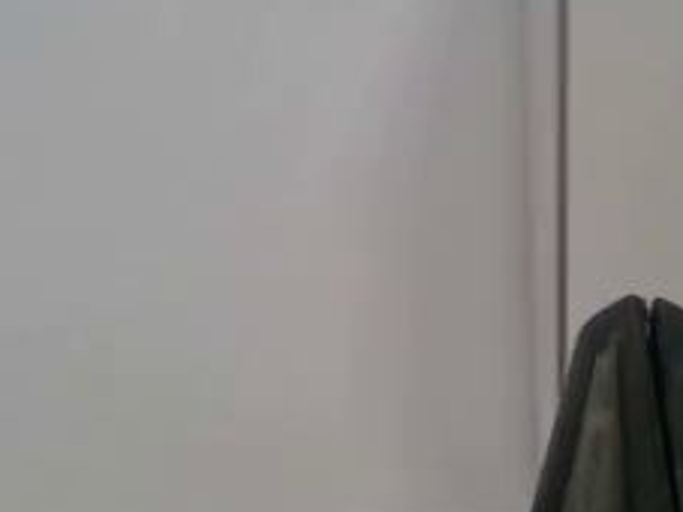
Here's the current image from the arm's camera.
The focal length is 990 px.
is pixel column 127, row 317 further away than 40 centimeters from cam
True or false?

True

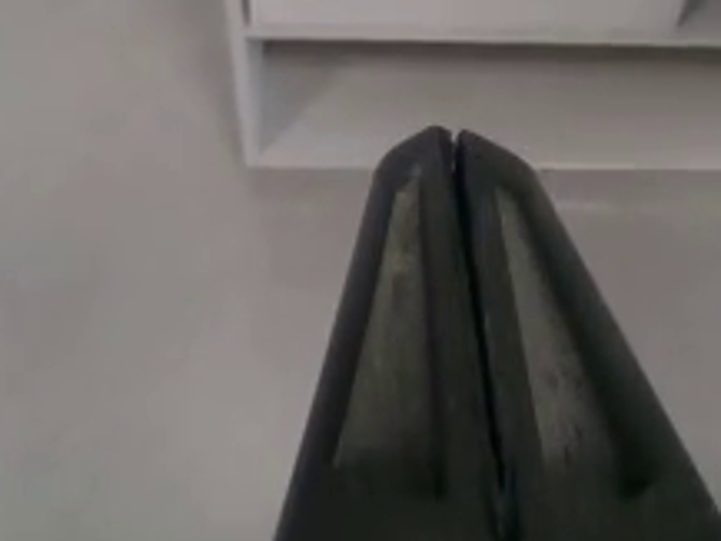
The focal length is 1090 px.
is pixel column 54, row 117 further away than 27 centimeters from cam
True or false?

True

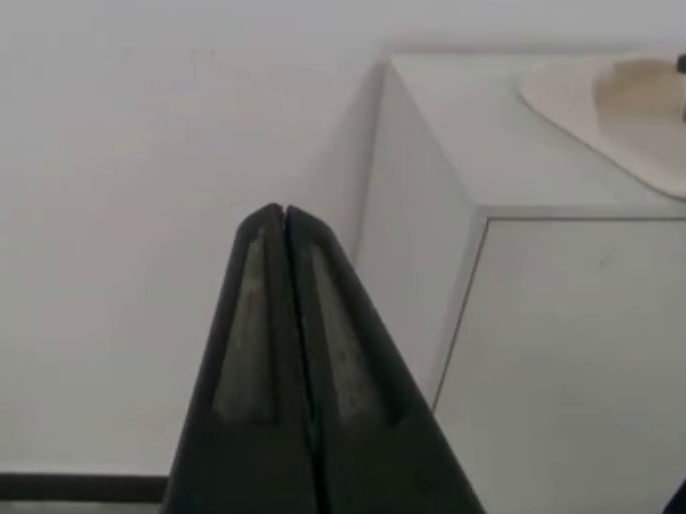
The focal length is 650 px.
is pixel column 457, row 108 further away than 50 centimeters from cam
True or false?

False

